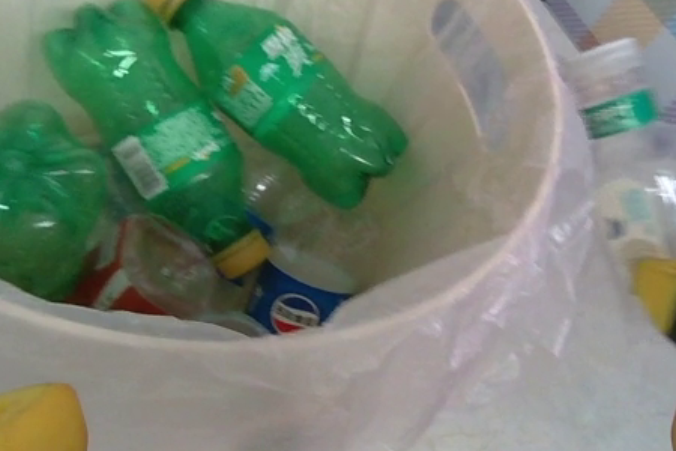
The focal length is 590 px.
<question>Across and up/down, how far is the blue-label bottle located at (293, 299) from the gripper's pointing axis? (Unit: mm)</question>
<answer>Move 45 mm to the left and 129 mm down.</answer>
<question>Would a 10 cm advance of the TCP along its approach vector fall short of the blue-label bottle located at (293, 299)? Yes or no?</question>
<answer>yes</answer>
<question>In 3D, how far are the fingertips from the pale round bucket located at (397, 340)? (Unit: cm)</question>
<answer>It's 5.0 cm.</answer>
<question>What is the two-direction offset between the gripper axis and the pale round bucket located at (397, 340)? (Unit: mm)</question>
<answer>In the gripper's own frame, pointing the fingers straight at the pale round bucket located at (397, 340) calls for a shift of 5 mm to the right and 23 mm down.</answer>
